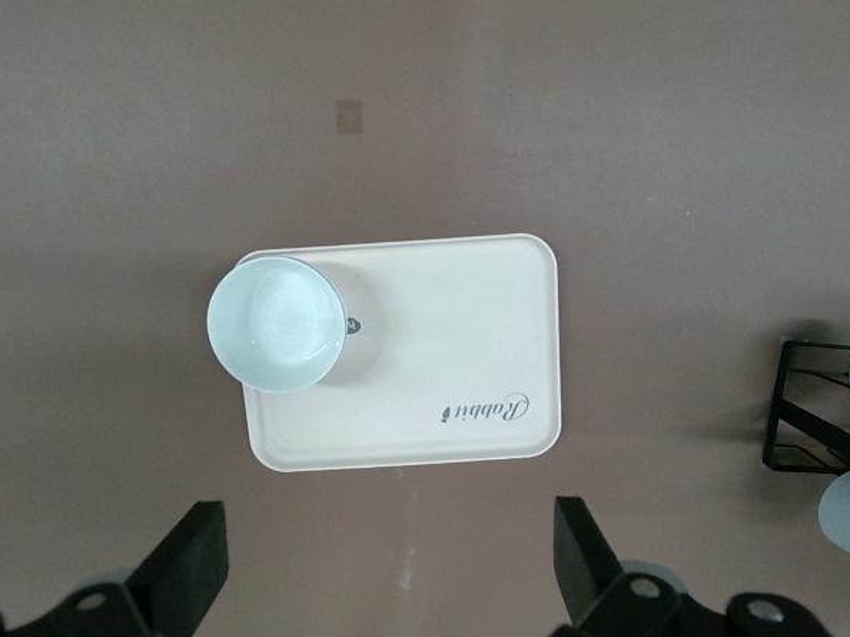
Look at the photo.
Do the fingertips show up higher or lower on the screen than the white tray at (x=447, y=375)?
lower

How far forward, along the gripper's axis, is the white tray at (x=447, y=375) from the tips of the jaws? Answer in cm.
37.8

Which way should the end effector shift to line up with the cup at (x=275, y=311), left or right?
left

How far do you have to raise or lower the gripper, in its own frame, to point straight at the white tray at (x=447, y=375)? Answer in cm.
down: 4.6

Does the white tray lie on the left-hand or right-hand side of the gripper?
right

